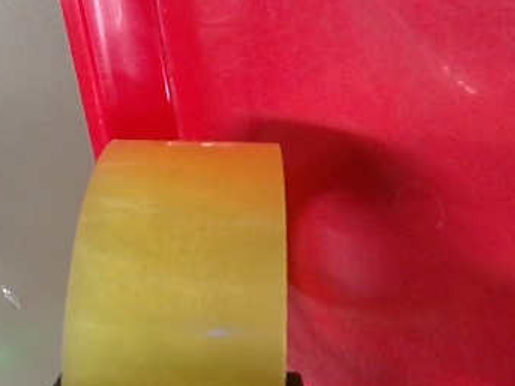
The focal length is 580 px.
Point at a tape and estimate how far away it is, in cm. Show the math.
Pixel: (174, 310)
Edges: (63, 333), (286, 333)
Size in the image = 286 − 63 = 223 px
Real size ≈ 5.0 cm
Depth = focal length × real size / size in the image = 580 × 5.0 / 223 = 13.0 cm
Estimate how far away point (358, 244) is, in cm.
19.6
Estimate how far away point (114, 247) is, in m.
0.14
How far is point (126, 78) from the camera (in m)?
0.23
